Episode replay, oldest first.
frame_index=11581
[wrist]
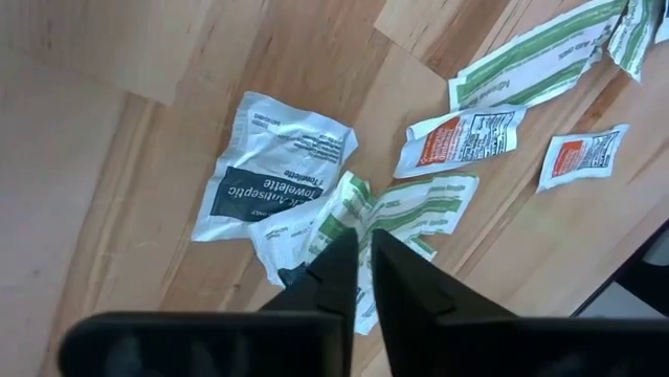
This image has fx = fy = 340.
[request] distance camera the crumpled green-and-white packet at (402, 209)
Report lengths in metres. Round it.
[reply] approx. 0.15 m
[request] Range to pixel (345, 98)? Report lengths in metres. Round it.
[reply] approx. 0.11 m
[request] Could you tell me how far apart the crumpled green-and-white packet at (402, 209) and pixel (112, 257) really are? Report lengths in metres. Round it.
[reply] approx. 0.11 m
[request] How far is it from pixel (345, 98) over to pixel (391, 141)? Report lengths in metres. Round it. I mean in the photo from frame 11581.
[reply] approx. 0.03 m
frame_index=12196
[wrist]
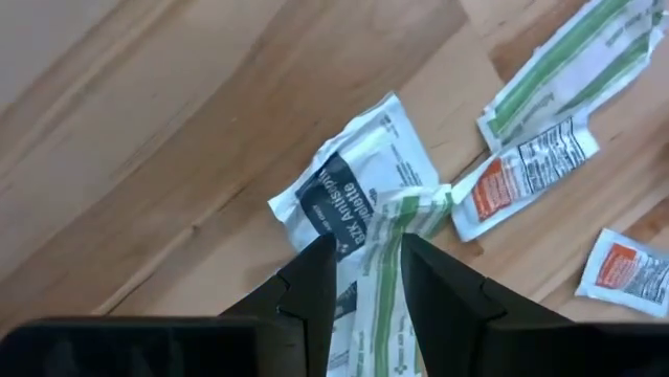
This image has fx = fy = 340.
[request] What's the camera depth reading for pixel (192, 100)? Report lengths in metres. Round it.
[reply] approx. 0.09 m
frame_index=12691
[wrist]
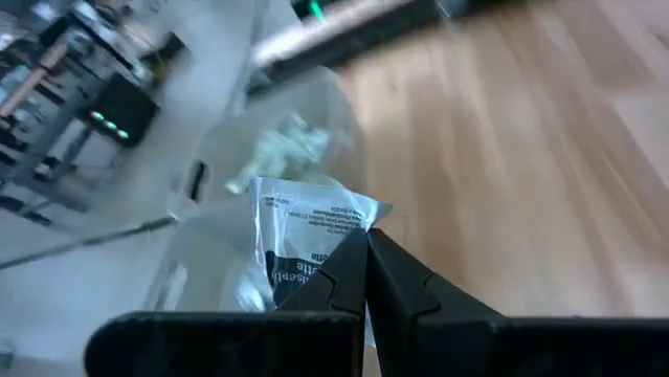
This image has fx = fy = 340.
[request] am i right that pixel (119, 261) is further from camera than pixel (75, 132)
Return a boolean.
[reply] false
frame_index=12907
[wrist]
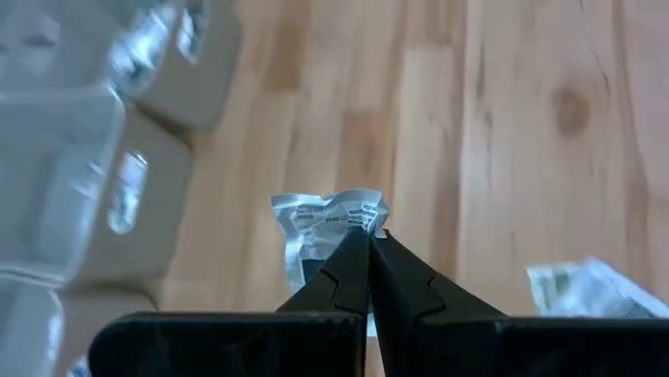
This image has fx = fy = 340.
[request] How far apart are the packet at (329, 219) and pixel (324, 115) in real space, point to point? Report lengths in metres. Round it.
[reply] approx. 0.17 m
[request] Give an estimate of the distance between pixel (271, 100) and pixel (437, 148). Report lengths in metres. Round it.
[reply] approx. 0.15 m
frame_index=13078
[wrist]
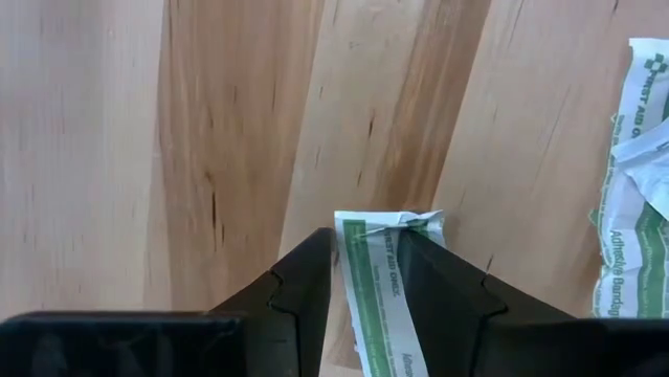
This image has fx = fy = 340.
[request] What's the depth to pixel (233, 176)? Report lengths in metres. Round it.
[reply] approx. 0.10 m
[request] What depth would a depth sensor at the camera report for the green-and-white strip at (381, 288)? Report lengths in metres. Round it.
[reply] approx. 0.10 m
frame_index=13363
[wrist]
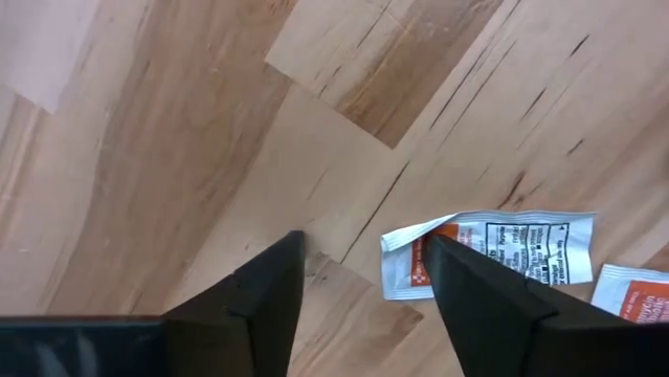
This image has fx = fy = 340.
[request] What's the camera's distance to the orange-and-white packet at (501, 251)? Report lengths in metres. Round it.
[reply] approx. 0.09 m
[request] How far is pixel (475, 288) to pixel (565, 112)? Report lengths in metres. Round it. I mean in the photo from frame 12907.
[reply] approx. 0.13 m
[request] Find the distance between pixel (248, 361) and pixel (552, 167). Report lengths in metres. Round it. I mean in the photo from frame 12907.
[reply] approx. 0.23 m
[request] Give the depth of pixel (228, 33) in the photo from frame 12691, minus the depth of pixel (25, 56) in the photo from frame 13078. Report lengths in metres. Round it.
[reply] 3.47 m
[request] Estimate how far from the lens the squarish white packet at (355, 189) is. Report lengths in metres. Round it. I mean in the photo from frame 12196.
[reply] approx. 0.11 m
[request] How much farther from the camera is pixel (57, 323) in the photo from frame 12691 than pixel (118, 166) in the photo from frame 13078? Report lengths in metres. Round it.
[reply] 1.96 m
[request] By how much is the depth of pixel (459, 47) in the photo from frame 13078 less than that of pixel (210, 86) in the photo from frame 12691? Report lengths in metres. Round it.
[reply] 2.90 m
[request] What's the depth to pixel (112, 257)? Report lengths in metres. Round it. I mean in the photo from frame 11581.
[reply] approx. 0.11 m
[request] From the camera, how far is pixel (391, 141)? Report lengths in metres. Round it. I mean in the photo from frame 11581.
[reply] approx. 0.13 m
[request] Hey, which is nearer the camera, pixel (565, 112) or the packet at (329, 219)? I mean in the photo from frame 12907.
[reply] the packet at (329, 219)
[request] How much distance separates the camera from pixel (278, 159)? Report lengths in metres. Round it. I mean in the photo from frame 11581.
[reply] approx. 0.11 m
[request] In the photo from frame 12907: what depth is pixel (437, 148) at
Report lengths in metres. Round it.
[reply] approx. 0.24 m
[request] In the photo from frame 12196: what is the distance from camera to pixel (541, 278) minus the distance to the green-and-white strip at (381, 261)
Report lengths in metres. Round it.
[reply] approx. 0.03 m
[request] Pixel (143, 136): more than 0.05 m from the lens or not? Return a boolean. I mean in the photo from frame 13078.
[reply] true
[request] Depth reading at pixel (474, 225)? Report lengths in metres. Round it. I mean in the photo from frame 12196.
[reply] approx. 0.13 m
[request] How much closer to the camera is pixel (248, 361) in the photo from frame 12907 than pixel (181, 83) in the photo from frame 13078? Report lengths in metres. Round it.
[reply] 0.05 m
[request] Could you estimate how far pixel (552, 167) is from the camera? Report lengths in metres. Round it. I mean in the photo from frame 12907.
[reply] approx. 0.21 m
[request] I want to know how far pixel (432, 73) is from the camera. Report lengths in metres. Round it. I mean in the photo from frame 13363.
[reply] approx. 0.08 m
